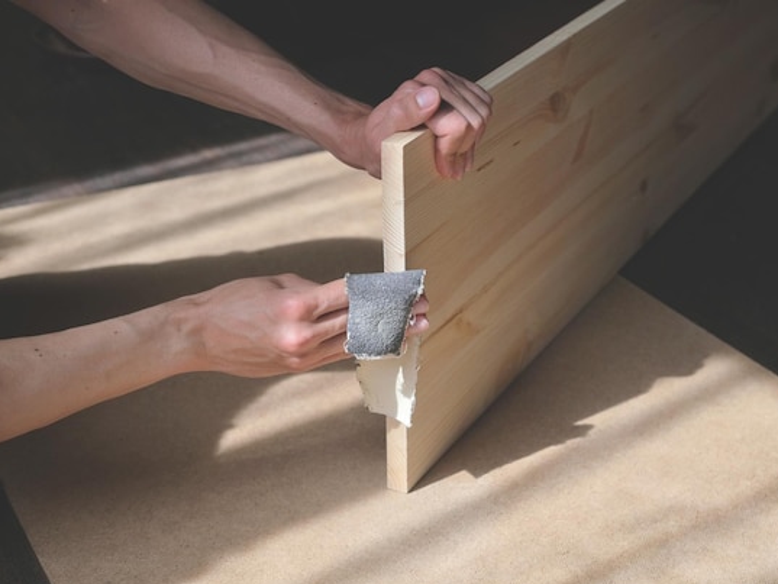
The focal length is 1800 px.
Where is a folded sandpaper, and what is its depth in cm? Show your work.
Location: (384, 339)
Edges: (380, 273), (390, 416)
Apparent span = √((390 - 380)² + (416 - 273)²) = 143 px
Physical span ≈ 10.0 cm
Distance = focal length · physical span / apparent span = 1800 · 10.0 / 143 = 125.9 cm
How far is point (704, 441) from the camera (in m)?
1.454
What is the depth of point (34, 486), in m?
1.391
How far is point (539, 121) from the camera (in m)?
1.371
